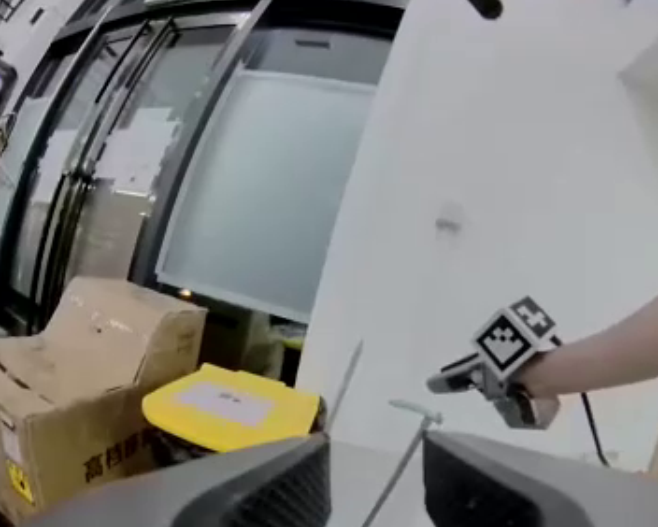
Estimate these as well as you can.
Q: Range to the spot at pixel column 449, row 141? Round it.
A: 37 in
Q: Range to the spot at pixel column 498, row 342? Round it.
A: 11 in
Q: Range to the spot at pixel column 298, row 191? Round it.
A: 54 in
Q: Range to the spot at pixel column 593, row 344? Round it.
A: 8 in
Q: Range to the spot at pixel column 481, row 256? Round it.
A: 34 in
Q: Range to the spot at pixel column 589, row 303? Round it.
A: 31 in
